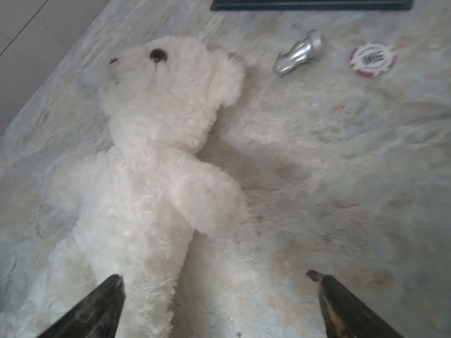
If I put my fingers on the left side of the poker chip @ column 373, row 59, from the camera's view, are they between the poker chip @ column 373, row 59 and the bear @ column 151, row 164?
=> yes
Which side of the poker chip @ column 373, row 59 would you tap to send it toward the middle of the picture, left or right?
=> right
